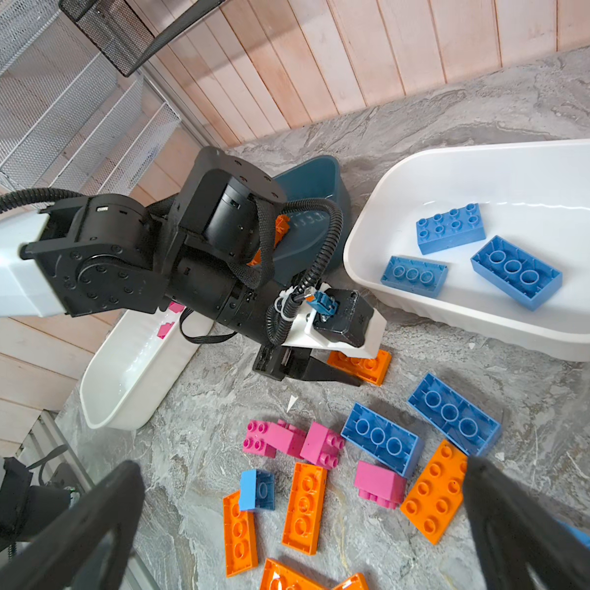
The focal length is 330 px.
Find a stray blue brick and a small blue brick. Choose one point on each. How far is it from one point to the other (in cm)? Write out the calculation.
Stray blue brick: at (419, 277), depth ≈ 35.1 cm
Small blue brick: at (455, 228), depth ≈ 33.8 cm
Gap in the image plane ≈ 5.7 cm
Depth gap = 35.1 − 33.8 = 1.3 cm
Straight-line distance = √(gap in the image plane² + depth gap²) = √(5.7² + 1.3²) = 5.8 cm
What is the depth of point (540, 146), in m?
0.28
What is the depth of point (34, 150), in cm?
59.6
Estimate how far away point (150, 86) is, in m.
0.76
